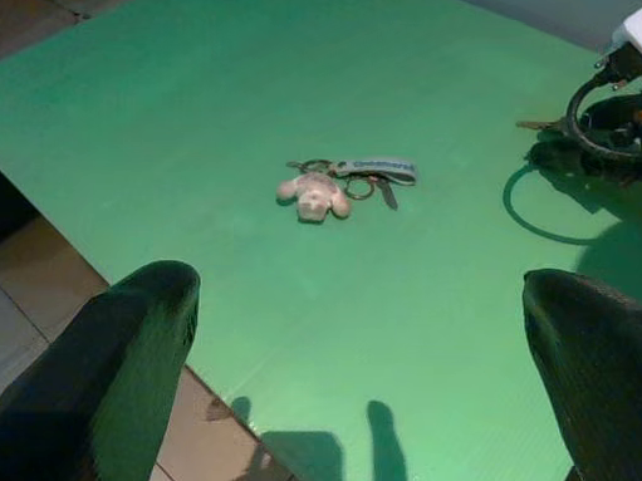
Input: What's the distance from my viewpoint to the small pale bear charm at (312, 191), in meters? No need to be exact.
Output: approx. 0.35 m
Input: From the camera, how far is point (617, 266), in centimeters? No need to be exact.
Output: approx. 33 cm
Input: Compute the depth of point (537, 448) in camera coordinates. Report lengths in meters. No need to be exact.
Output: approx. 0.27 m
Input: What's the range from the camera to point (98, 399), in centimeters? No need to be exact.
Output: approx. 6 cm
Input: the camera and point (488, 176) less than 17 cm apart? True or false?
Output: false
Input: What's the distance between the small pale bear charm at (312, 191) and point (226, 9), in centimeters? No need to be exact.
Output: approx. 30 cm
